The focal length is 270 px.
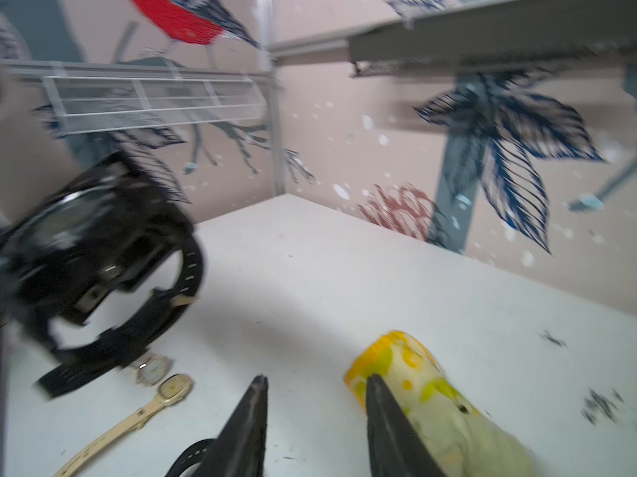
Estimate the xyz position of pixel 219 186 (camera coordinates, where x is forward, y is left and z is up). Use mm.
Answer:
(845, 315, 155)

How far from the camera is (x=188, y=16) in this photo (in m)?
0.659

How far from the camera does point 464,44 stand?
366mm

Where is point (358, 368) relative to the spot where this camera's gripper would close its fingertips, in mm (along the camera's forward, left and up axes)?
(249, -51, -106)

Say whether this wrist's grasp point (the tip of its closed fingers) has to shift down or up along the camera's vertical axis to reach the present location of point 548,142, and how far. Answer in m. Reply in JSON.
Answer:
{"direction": "up", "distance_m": 0.206}

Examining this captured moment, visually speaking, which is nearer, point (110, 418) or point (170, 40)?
point (110, 418)

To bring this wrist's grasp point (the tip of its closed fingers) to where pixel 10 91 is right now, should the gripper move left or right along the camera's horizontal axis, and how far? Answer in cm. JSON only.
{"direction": "left", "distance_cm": 15.5}

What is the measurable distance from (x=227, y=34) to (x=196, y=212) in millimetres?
477

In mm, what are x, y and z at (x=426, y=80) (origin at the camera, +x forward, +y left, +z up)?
(569, -230, 314)

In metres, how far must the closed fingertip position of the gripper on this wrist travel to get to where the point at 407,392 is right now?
0.270

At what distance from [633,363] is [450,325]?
0.719ft

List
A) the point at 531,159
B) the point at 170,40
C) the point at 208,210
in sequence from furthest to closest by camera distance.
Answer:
1. the point at 208,210
2. the point at 170,40
3. the point at 531,159

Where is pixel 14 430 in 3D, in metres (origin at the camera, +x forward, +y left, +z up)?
(0.302, 0.344, -0.203)

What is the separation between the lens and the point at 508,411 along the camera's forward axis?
1.010 ft

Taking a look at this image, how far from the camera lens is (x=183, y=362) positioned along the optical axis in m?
0.374

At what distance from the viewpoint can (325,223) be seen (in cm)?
74.0

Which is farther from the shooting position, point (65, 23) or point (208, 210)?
point (208, 210)

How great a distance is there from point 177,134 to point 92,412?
620 millimetres

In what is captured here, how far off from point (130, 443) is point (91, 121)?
1.793ft

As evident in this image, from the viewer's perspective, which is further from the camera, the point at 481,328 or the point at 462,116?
the point at 462,116

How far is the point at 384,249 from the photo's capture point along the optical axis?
2.024 ft

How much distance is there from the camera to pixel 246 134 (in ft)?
2.823

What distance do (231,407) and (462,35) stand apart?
1.759 feet

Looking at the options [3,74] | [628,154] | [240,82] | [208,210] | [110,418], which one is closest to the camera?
[3,74]

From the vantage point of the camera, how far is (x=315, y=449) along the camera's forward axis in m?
0.280

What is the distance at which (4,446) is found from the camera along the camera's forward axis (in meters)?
0.287

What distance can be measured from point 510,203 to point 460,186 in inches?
3.87
